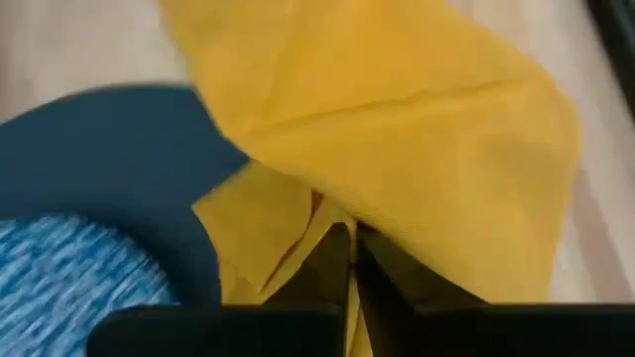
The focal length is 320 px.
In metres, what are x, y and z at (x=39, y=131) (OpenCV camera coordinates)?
(-0.217, -0.038, 0.247)

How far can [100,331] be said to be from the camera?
0.034m

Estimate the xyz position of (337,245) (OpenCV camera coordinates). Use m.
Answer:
(0.005, 0.017, 0.085)

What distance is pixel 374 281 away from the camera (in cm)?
7.7

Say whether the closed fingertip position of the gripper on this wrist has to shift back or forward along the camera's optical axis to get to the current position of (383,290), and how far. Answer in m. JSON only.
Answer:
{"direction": "back", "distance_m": 0.038}

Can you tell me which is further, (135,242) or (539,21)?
(539,21)

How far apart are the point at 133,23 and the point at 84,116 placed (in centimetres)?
8.8

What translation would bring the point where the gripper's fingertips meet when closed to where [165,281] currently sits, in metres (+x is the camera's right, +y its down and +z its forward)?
(-0.116, 0.051, 0.111)

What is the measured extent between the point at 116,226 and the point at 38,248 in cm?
5.3

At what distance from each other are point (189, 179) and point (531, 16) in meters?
0.311

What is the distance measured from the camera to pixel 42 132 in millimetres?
247

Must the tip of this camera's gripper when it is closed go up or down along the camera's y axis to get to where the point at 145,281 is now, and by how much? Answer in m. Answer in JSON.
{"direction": "down", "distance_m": 0.051}

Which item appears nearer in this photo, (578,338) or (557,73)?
(578,338)

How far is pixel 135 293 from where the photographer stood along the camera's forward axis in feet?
0.721

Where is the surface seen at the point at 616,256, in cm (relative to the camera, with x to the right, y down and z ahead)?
(22.4, 5.7, 23.9)

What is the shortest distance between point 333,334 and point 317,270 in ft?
0.118

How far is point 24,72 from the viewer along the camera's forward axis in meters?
0.258

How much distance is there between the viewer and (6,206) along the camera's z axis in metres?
0.235

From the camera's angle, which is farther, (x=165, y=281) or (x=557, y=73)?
(x=557, y=73)

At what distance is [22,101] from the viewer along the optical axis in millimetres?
255

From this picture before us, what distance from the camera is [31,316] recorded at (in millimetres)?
221

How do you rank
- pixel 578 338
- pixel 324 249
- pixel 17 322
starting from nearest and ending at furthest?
pixel 578 338 < pixel 324 249 < pixel 17 322

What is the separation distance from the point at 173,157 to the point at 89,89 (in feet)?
0.301

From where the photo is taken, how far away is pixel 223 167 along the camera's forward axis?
0.801 feet

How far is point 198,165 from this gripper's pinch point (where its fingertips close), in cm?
17.1

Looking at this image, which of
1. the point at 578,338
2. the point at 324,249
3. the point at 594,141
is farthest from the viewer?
the point at 594,141

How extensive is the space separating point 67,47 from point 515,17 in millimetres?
374
